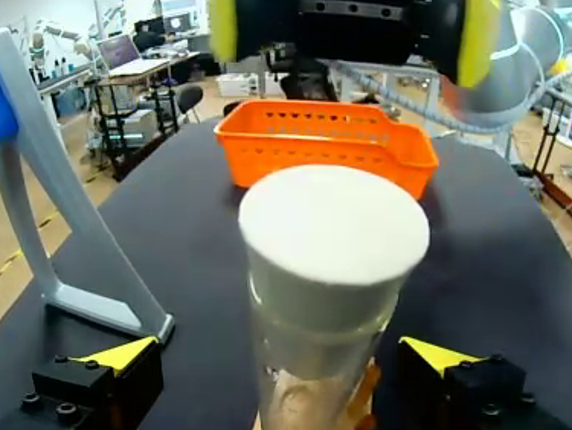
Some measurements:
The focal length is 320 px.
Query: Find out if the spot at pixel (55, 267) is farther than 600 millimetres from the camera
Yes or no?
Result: no
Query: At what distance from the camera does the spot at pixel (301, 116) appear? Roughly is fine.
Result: approximately 513 millimetres
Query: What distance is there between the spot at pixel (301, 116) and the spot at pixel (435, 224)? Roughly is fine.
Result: approximately 272 millimetres
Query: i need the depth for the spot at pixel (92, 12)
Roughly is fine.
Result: approximately 4044 millimetres
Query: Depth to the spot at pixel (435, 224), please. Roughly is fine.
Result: approximately 382 millimetres
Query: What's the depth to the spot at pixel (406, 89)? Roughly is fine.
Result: approximately 3902 millimetres
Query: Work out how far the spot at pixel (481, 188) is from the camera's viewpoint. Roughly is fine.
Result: approximately 455 millimetres
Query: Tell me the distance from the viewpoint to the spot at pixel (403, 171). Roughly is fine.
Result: approximately 382 millimetres
